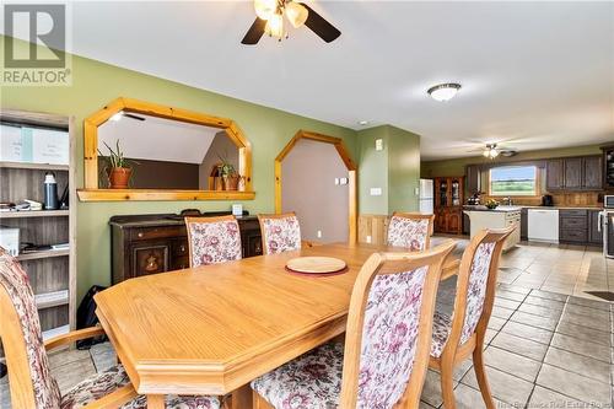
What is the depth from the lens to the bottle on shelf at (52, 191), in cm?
218.6
